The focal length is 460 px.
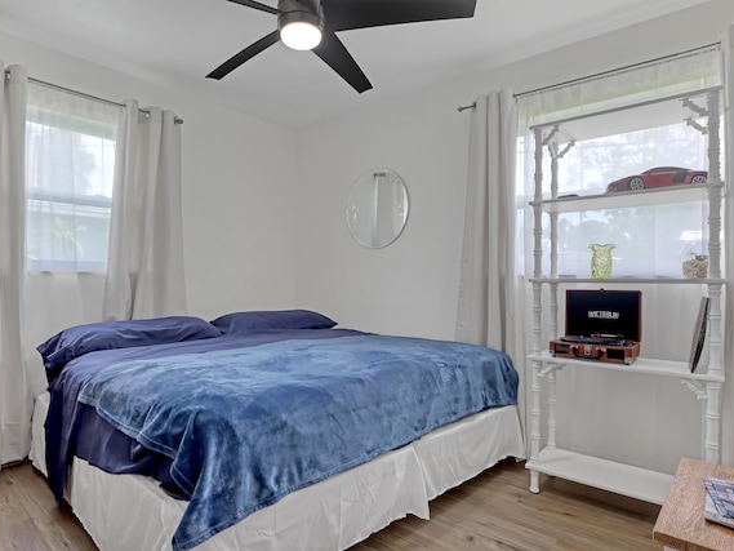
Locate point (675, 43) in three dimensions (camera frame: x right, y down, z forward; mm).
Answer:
(1607, -1211, 2447)

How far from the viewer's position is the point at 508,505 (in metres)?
2.22

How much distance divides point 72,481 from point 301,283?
2600 mm

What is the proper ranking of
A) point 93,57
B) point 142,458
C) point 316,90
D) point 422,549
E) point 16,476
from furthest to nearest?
point 316,90
point 93,57
point 16,476
point 422,549
point 142,458

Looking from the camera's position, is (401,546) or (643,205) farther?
(643,205)

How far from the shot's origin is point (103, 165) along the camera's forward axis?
9.92ft

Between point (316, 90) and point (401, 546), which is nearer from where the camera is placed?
point (401, 546)

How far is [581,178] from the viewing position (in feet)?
8.86

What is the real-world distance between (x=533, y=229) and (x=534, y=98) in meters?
0.80

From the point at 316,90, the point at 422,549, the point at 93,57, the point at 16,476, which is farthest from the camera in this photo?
the point at 316,90

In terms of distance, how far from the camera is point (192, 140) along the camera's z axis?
3589 millimetres

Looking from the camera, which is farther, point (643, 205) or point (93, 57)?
point (93, 57)

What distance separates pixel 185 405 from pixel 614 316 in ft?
6.78

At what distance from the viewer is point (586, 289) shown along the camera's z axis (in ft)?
8.33

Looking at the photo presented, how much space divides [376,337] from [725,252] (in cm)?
193

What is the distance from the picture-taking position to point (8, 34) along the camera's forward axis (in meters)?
2.66

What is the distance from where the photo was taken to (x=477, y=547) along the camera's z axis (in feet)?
6.01

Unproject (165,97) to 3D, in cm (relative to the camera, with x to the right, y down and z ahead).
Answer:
(-148, -131, 340)

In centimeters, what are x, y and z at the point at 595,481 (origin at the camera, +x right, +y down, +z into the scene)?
(107, 97, 219)

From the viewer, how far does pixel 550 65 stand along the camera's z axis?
285 cm

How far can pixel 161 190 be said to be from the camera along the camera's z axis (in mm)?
3240

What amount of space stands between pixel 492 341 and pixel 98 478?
213 cm

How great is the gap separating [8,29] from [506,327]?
11.1 feet
